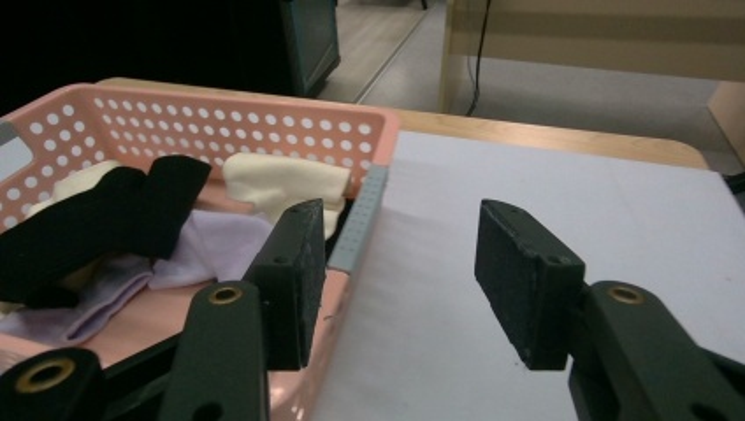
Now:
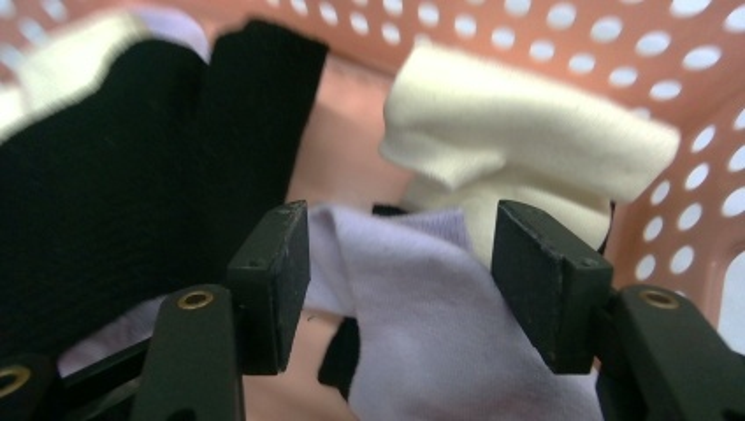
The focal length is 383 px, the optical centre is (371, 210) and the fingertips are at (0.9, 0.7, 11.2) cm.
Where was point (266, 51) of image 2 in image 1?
[175, 164]
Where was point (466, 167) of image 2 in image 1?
[264, 196]
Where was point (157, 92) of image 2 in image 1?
[123, 183]
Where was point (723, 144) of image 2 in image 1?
[371, 176]
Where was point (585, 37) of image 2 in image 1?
[308, 146]
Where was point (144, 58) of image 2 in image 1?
[120, 172]
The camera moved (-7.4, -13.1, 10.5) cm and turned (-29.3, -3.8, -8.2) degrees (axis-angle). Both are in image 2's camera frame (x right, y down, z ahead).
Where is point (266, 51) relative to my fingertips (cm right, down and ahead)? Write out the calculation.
In image 1: (175, 164)
Lens distortion: small
Without the rotation = (175, 164) rotated by (29.3, 3.8, 8.2) degrees = (189, -98)
Shift in y = -98 − 51 = -149 px
Pixels from centre = -98 − 210 = -308 px
Depth = (focal length × move down − pixels from centre × move ahead) ÷ shift = (383 × (-13.1) − (-308) × 10.5) ÷ (-149) = (-5017.3 − (-3234)) ÷ (-149) = -1783.3 ÷ (-149) = 12.0 cm
Right of the camera = (x − centre x) × depth ÷ focal length = (266 − 371) × 12.0 ÷ 383 = -3.3 cm
Down from the camera = (y − centre y) × depth ÷ focal length = (51 − 210) × 12.0 ÷ 383 = -5.0 cm
Offset = (right, down, depth) − fingertips = (-3.3, -5.0, 12.0) − (0.9, 0.7, 11.2) = (-4.2, -5.7, 0.8) cm
Between the fingers? no
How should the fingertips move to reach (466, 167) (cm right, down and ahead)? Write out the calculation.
In image 1: (264, 196)
Lens distortion: small
Without the rotation = (264, 196) rotated by (29.3, 3.8, 8.2) degrees = (294, -38)
Shift in y = -38 − 167 = -205 px
Pixels from centre = -38 − 210 = -248 px
Depth = (focal length × move down − pixels from centre × move ahead) ÷ shift = (383 × (-13.1) − (-248) × 10.5) ÷ (-205) = (-5017.3 − (-2604)) ÷ (-205) = -2413.3 ÷ (-205) = 11.8 cm
Right of the camera = (x − centre x) × depth ÷ focal length = (466 − 371) × 11.8 ÷ 383 = 2.9 cm
Down from the camera = (y − centre y) × depth ÷ focal length = (167 − 210) × 11.8 ÷ 383 = -1.3 cm
Offset = (right, down, depth) − fingertips = (2.9, -1.3, 11.8) − (0.9, 0.7, 11.2) = (2.0, -2.0, 0.6) cm
Between the fingers? maybe
